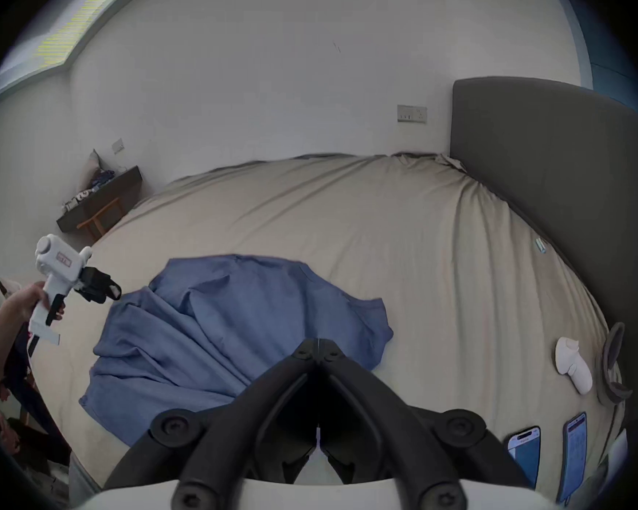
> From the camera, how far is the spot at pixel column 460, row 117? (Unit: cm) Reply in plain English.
The depth of the spot at pixel column 460, row 117 is 77.4 cm.
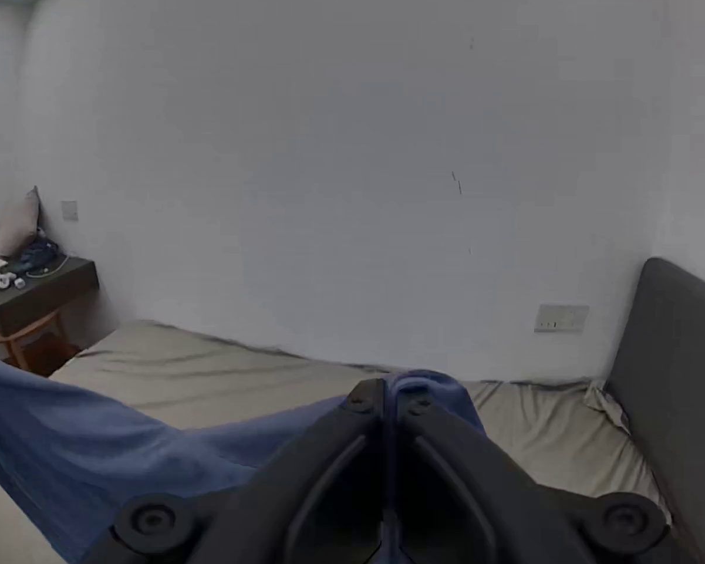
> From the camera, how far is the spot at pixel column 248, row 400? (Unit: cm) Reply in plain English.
The depth of the spot at pixel column 248, row 400 is 98.4 cm.
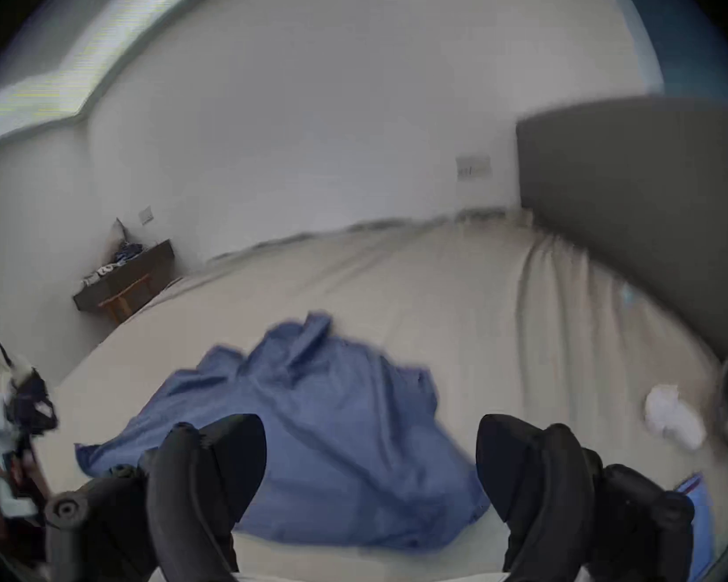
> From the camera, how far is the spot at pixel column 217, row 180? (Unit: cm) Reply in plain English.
The depth of the spot at pixel column 217, row 180 is 126.4 cm.
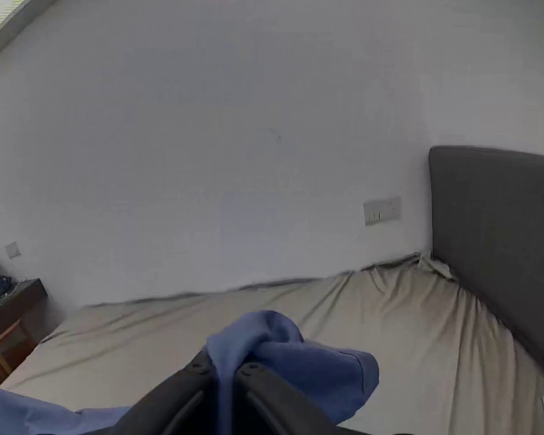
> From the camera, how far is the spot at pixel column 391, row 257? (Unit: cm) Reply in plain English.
The depth of the spot at pixel column 391, row 257 is 112.2 cm.
